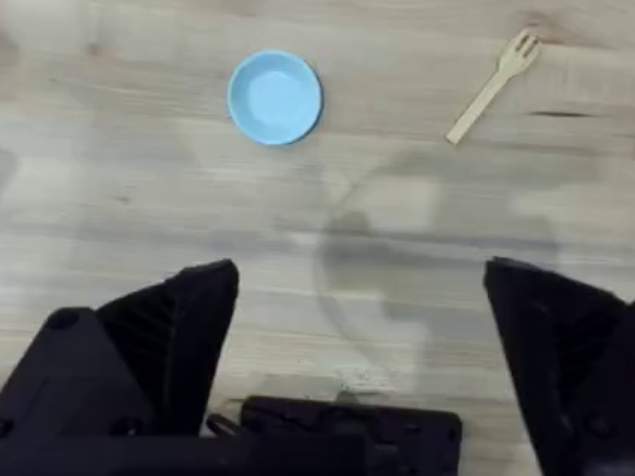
**Point to the fork, then give the depth in centimeters. If it isn't there, say "not visible".**
(x=492, y=89), 45.6 cm

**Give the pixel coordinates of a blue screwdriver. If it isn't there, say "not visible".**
not visible

**What's the depth of the surface at (x=290, y=188) in this frame? Answer in centimeters. Tell me briefly.**
Approximately 48.1 cm.

**Determine the distance from the surface at (x=338, y=5) to the surface at (x=321, y=88). Answer in centimeters. Answer in a sentence.**
I get 7.1 cm.

